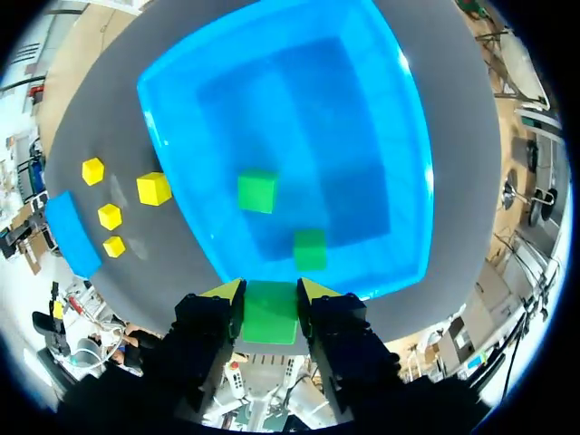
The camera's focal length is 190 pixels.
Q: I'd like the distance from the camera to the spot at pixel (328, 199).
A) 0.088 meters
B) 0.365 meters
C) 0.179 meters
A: C) 0.179 meters
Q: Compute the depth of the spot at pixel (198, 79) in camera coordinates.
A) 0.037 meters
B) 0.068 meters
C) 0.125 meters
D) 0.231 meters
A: C) 0.125 meters
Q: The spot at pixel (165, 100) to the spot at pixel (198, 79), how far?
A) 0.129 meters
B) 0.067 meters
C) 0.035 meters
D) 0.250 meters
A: C) 0.035 meters
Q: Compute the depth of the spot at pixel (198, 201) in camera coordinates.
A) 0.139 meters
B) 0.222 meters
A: A) 0.139 meters
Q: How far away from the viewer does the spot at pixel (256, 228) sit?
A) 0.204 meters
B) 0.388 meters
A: A) 0.204 meters
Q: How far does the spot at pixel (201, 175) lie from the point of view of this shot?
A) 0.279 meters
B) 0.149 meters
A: B) 0.149 meters
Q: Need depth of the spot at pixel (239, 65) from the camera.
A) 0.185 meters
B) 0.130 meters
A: B) 0.130 meters
